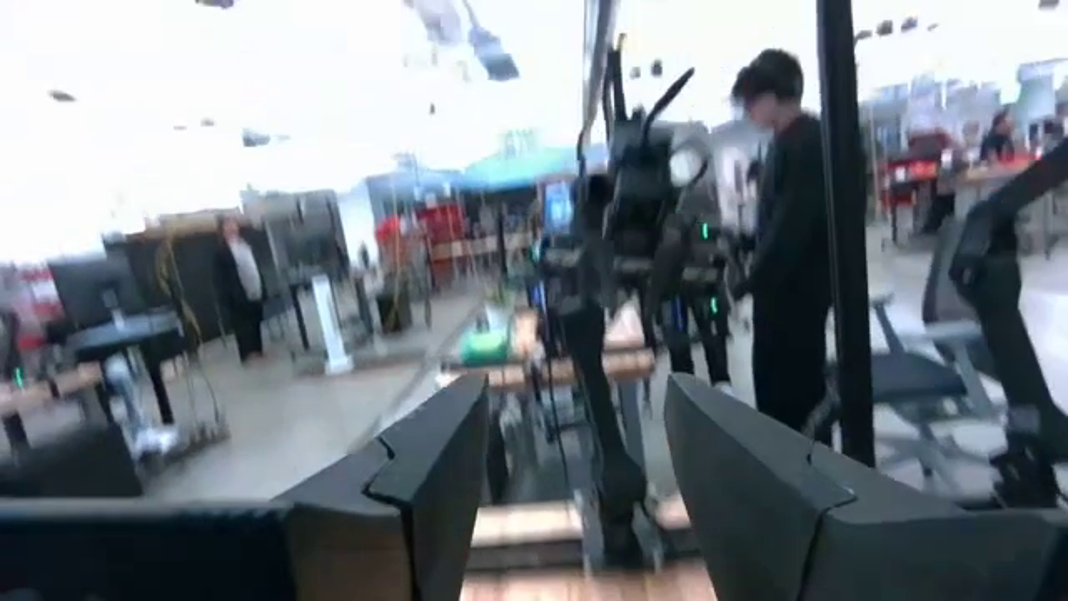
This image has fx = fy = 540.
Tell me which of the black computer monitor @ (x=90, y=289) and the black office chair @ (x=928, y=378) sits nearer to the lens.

It's the black office chair.

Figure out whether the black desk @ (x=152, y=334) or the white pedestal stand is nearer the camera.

The black desk is closer.

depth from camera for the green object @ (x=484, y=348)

I'd estimate 218.5 cm.

